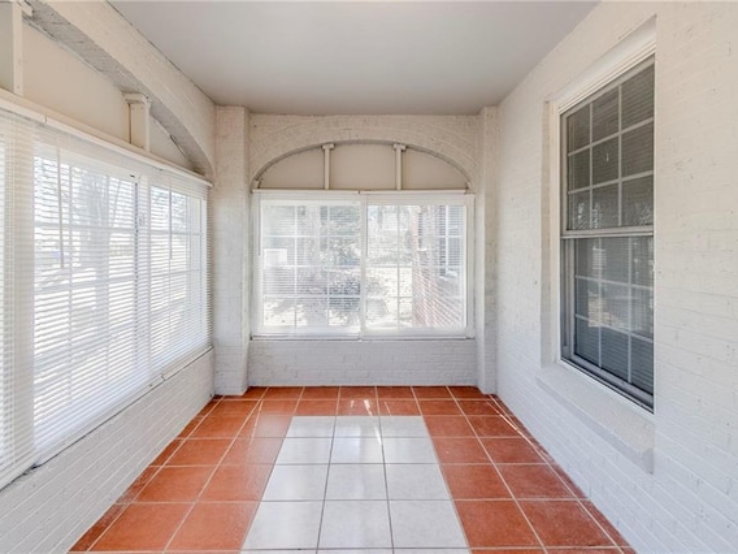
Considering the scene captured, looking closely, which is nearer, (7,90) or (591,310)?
(7,90)

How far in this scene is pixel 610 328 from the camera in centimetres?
249

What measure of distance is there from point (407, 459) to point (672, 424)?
1.66 m

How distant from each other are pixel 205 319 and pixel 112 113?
1941 mm

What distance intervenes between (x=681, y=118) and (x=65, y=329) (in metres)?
3.07

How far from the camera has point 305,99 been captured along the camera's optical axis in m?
3.86

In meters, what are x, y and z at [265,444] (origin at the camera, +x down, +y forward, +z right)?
(1.25, 3.18, -0.77)

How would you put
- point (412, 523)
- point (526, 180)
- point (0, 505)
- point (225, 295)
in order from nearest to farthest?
point (0, 505), point (412, 523), point (526, 180), point (225, 295)

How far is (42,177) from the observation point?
6.79 ft

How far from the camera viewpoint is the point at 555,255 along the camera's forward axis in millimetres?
3040

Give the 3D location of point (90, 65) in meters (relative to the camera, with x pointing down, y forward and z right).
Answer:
(-1.27, 2.59, -1.67)

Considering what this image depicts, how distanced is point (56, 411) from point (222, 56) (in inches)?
97.3

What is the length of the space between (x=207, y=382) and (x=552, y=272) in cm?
320

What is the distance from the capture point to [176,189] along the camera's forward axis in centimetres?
340

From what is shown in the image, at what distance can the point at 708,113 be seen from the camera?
162 cm

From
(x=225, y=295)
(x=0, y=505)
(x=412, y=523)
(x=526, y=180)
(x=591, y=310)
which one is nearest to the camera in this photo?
(x=0, y=505)

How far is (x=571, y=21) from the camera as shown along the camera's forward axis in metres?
2.55

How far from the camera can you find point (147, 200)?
2.98 metres

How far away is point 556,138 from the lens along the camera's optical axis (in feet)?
9.93

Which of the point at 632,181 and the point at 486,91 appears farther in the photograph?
the point at 486,91

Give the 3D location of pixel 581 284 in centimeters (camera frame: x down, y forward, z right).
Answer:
(5, 282, 144)

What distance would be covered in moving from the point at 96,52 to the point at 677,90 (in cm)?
300

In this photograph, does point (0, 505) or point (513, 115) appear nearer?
point (0, 505)
